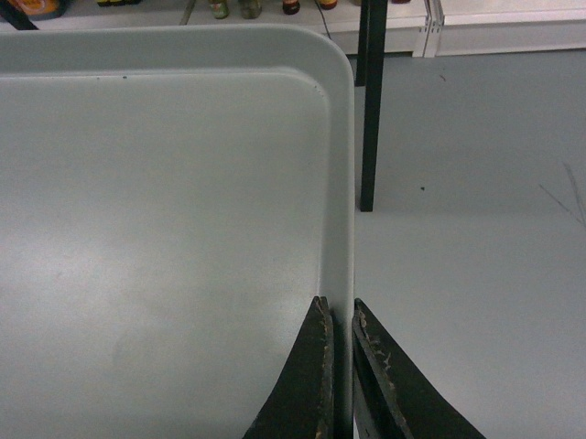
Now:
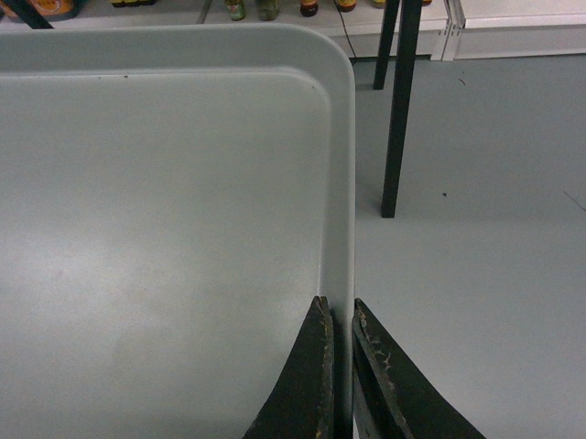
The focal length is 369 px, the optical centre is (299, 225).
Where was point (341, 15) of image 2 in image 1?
[322, 12]
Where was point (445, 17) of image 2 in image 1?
[424, 14]
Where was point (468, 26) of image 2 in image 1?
[447, 22]
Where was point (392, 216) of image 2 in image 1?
[370, 210]
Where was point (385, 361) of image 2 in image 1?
on the gripper
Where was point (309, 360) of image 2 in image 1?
on the gripper
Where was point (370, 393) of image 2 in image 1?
on the gripper
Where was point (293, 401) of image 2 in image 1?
on the gripper
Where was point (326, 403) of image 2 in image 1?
on the gripper
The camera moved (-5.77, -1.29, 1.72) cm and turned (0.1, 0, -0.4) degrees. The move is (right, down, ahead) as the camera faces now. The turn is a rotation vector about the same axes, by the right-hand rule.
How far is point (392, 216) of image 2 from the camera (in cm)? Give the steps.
Match in image 1: (370, 210)
Lens distortion: small
Corrected for the turn = (370, 210) rotated by (-0.1, 0, 0.4) degrees = (370, 211)
Shift in x = 370 − 392 = -22 px
Pixels from centre = 370 − 299 = 71 px
Depth = (focal length × move right − pixels from centre × move ahead) ÷ shift = (369 × (-5.77) − 71 × 1.72) ÷ (-22) = (-2129.13 − 122.12) ÷ (-22) = -2251.25 ÷ (-22) = 102.3 cm
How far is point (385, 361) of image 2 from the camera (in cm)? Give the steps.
Match in image 1: it moves with the camera, so can't triangulate
Depth ≈ 7.3 cm
